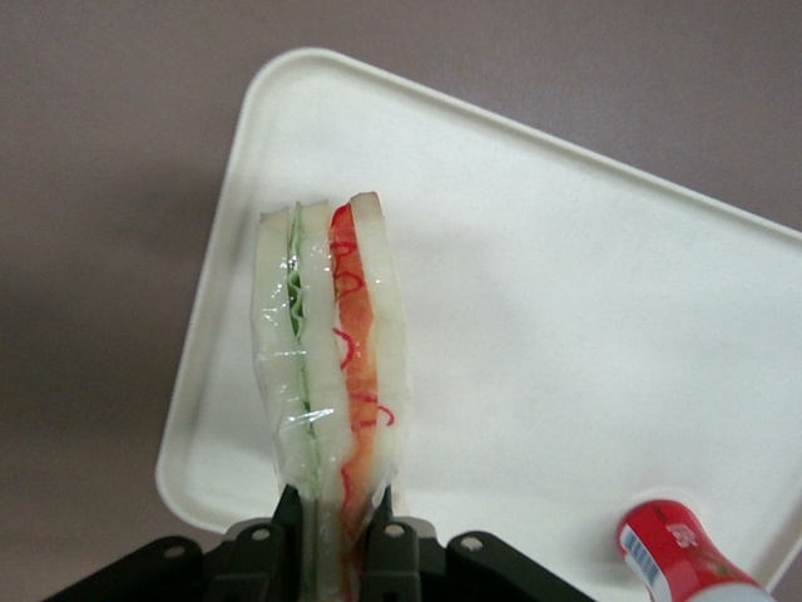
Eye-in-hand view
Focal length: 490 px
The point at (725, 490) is 0.0 cm above the table.
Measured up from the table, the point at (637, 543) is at 2.2 cm.
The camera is 25.5 cm above the table.
